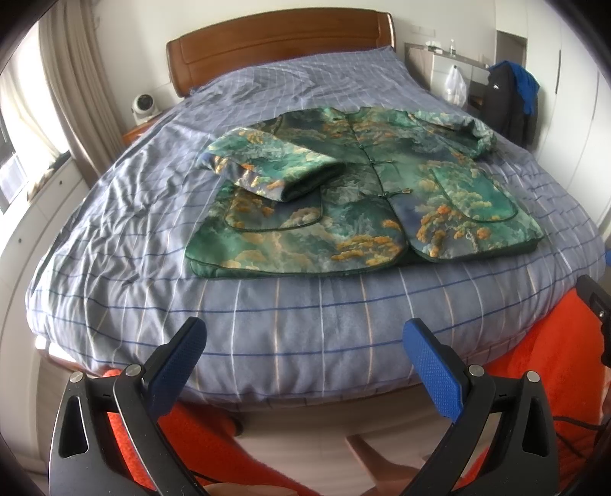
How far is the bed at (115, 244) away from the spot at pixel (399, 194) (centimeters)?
54.2
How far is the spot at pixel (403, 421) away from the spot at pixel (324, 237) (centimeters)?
68.5
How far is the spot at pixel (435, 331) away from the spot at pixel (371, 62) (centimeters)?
184.1
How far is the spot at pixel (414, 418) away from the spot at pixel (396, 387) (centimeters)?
54.7
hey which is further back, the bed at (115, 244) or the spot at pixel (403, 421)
spot at pixel (403, 421)
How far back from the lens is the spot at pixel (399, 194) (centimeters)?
33.4
